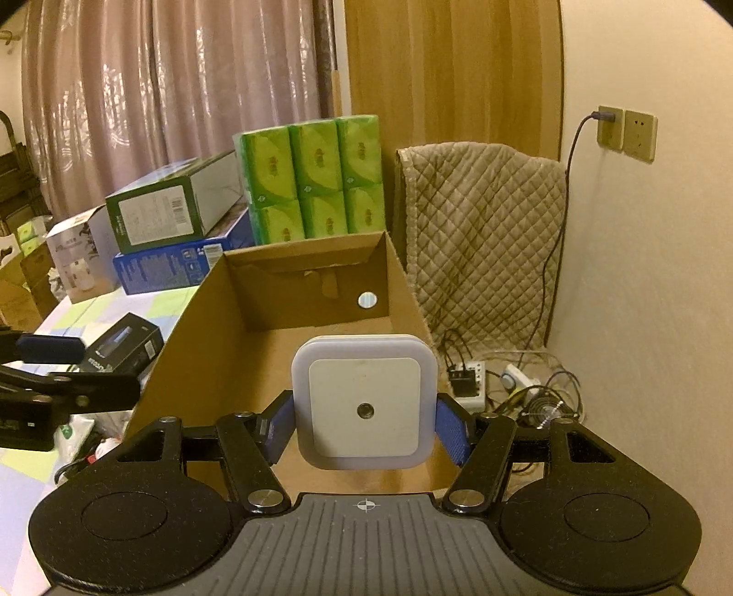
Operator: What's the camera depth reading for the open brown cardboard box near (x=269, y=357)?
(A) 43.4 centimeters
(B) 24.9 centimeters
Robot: A
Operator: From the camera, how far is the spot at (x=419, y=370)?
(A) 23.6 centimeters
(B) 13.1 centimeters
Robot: B
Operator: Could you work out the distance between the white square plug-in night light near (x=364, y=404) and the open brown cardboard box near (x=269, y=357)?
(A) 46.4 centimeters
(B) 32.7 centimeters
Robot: B
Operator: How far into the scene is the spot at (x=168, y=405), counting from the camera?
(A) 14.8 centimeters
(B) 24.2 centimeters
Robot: B
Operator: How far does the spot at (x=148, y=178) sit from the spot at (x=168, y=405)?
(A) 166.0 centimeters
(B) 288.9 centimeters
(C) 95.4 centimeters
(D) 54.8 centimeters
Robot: D
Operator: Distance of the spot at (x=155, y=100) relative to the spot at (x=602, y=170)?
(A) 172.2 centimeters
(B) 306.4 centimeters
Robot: A
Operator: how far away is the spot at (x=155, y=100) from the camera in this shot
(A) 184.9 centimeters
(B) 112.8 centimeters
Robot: B
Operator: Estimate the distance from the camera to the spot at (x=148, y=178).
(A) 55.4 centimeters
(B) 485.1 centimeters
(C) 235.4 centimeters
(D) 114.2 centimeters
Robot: A
